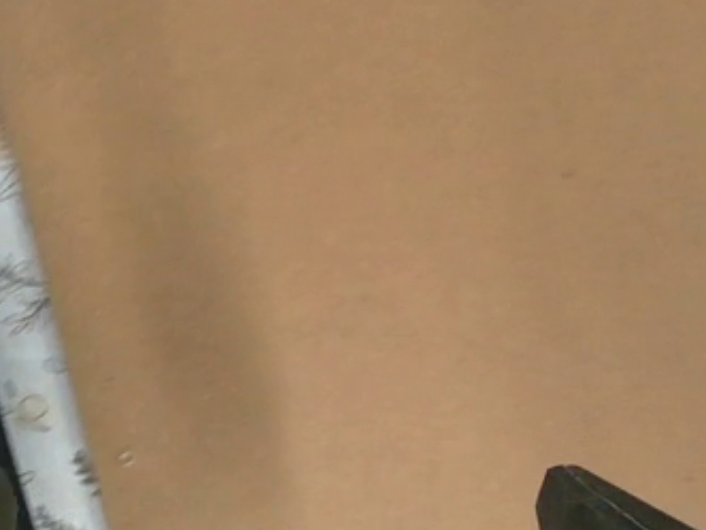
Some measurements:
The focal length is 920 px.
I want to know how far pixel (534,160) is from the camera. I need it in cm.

I'd estimate 30.3 cm.

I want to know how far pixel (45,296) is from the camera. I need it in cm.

I'd estimate 26.7 cm.

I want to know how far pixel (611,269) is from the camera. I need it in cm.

I'd estimate 30.7 cm.

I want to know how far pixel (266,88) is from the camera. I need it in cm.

I'd estimate 28.5 cm.

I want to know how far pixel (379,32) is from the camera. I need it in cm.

I'd estimate 29.5 cm.

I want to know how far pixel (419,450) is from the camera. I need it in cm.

I'd estimate 28.8 cm.

